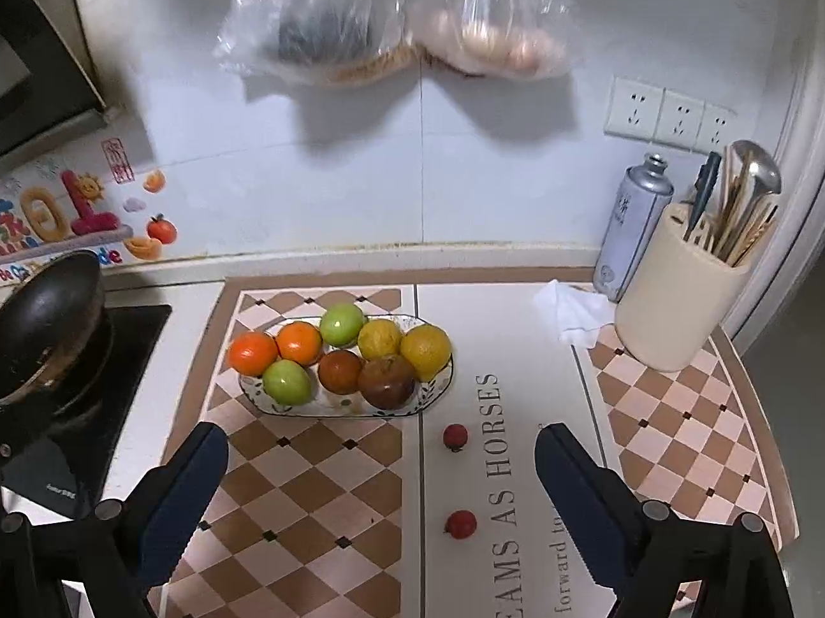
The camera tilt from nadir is 43 deg.
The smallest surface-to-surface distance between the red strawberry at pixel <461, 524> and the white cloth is 286 mm.
